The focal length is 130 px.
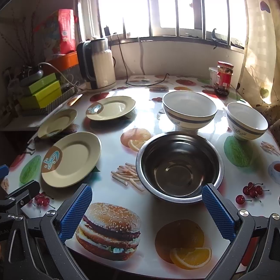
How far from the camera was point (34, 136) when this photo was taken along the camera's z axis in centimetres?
34.9

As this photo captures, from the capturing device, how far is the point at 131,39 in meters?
0.564

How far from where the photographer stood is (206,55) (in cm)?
52.5

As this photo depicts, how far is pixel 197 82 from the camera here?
21.78 inches

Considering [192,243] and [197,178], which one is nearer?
[192,243]

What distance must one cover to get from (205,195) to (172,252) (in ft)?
0.318

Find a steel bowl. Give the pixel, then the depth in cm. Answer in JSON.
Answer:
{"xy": [179, 166], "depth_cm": 21.2}

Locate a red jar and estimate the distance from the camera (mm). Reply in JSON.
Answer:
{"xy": [224, 77], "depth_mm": 381}

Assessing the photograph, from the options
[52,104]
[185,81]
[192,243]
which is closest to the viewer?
[192,243]

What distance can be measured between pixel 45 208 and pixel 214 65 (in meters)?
0.858

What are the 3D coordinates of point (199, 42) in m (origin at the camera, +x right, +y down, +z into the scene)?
(0.295, -0.506, 0.491)

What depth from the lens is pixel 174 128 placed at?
0.295 meters

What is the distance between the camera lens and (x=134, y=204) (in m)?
0.176

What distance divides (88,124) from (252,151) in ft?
1.376

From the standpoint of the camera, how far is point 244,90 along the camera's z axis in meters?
0.467

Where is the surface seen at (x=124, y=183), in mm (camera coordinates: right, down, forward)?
(-26, 69, 205)

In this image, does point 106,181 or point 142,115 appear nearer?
point 106,181

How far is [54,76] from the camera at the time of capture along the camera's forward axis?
48.8cm

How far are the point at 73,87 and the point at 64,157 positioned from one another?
465mm
